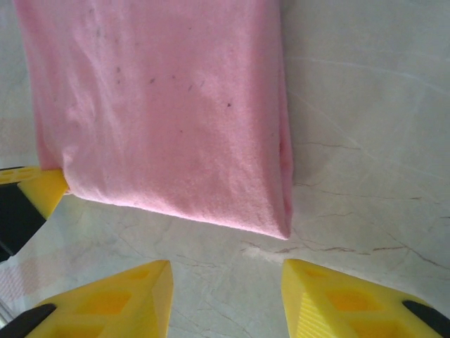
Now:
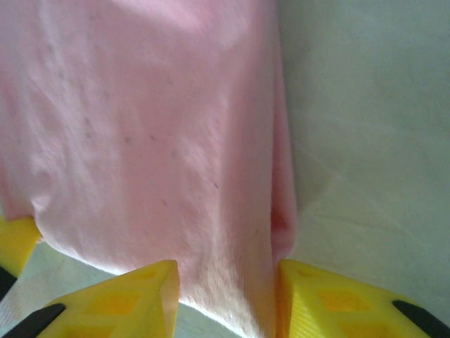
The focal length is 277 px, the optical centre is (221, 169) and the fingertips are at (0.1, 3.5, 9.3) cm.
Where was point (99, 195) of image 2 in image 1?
[124, 133]
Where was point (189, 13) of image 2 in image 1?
out of view
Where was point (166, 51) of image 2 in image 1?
[187, 2]
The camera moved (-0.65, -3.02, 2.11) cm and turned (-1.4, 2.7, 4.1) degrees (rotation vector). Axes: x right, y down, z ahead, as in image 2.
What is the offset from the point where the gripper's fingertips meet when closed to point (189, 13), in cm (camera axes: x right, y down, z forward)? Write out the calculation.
Same point in image 1: out of view, so can't triangulate
Estimated depth ≈ 9.5 cm
Right of the camera = (x - centre x) · depth / focal length = (189 - 221) · 9.5 / 277 = -1.1 cm
Down from the camera = (y - centre y) · depth / focal length = (13 - 169) · 9.5 / 277 = -5.4 cm
Offset = (right, down, depth) - fingertips = (-1.1, -5.4, 9.5) - (0.1, 3.5, 9.3) = (-1.2, -8.9, 0.2) cm
Between the fingers? no
